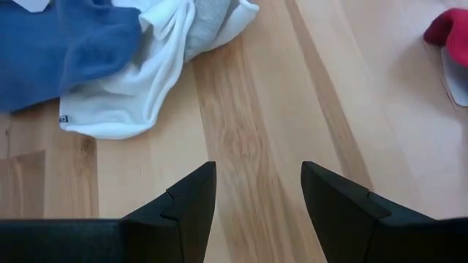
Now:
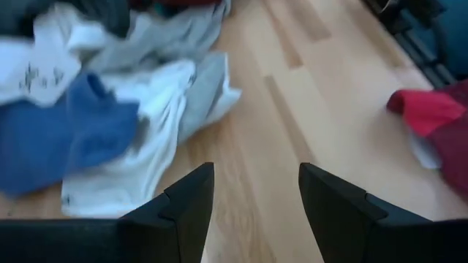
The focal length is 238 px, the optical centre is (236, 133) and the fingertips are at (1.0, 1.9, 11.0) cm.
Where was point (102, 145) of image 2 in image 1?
[99, 59]
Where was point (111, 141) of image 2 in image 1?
[109, 54]
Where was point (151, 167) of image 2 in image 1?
[154, 85]
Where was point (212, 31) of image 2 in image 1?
out of view
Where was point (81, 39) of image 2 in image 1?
out of view
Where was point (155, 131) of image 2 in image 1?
[159, 42]
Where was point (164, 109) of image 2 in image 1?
[170, 17]
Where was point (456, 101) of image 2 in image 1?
out of view
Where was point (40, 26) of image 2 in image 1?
out of view
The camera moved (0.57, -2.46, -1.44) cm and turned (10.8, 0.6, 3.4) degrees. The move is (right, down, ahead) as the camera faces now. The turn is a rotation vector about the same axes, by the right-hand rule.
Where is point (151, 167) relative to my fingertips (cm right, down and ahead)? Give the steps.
Match in image 1: (154, 85)
Lens distortion: small
Without the rotation = (154, 85) rotated by (-10.8, -0.6, -3.4) degrees = (151, 135)
Disparity in y = 135 - 167 = -32 px
Pixels from centre = 135 - 133 = 2 px
Depth = (focal length × move down - pixels from centre × move ahead) / disparity = (238 × (-2.46) - 2 × (-1.44)) / (-32) = (-585.48 - (-2.88)) / (-32) = -582.6 / (-32) = 18.2 cm
Right of the camera = (x - centre x) × depth / focal length = (151 - 236) × 18.2 / 238 = -6.5 cm
Down from the camera = (y - centre y) × depth / focal length = (167 - 133) × 18.2 / 238 = 2.6 cm
From the fingertips = (right, down, depth) - fingertips = (-6.5, 2.6, 18.2) - (1.0, 1.9, 11.0) = (-7.5, 0.7, 7.2) cm
Between the fingers? no
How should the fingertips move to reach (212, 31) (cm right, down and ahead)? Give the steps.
Match in image 1: out of view, so can't triangulate
Depth by eye ≈ 26.2 cm
Right of the camera ≈ -2.6 cm
Down from the camera ≈ -11.4 cm
From the fingertips = (right, down, depth) - fingertips = (-2.6, -11.4, 26.2) - (1.0, 1.9, 11.0) = (-3.6, -13.3, 15.2) cm
Between the fingers? no
